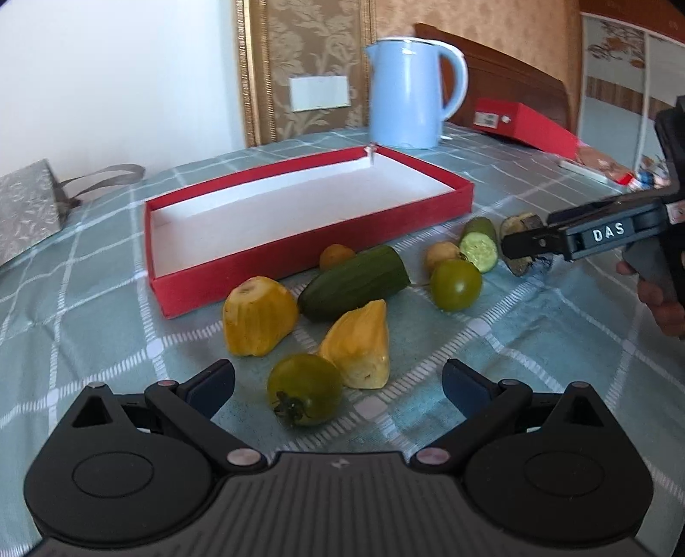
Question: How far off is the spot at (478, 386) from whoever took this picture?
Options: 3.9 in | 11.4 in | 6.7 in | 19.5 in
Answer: 3.9 in

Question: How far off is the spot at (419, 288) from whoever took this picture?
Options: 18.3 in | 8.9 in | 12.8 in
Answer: 8.9 in

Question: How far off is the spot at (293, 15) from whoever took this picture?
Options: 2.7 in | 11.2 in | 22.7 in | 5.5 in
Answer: 22.7 in

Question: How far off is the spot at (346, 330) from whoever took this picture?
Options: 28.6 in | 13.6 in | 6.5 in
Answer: 6.5 in

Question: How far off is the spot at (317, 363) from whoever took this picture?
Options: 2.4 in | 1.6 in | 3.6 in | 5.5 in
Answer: 5.5 in

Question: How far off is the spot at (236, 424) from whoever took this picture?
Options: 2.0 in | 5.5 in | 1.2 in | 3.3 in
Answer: 5.5 in

